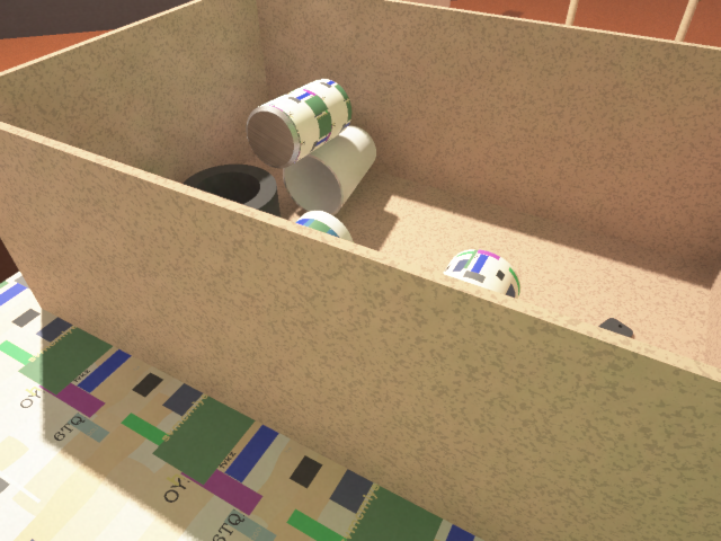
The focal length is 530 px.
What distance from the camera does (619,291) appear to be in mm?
553

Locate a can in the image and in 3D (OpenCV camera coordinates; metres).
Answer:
[299, 123], at (-0.062, -0.148, 0.538)

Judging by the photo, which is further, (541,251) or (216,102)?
(216,102)

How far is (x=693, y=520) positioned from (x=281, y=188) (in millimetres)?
565

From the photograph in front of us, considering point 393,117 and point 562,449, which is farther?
point 393,117

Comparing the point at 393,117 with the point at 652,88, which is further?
the point at 393,117

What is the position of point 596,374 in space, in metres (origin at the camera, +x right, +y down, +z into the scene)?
(0.103, 0.045, 0.232)

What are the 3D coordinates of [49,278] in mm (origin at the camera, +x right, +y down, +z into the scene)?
(-283, 8, 486)

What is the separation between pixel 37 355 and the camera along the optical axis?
19.64 inches

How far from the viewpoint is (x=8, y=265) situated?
1.424 m

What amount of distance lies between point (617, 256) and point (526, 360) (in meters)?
0.409

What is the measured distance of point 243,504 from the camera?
0.393 m

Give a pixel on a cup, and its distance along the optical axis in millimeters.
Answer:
(319, 180), 684 millimeters

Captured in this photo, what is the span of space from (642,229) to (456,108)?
0.249 meters

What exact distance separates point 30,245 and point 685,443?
49.1 centimetres

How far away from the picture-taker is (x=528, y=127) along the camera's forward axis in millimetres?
592

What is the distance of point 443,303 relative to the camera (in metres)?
0.253

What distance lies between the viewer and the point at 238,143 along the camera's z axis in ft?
2.380

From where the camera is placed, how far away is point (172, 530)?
379mm
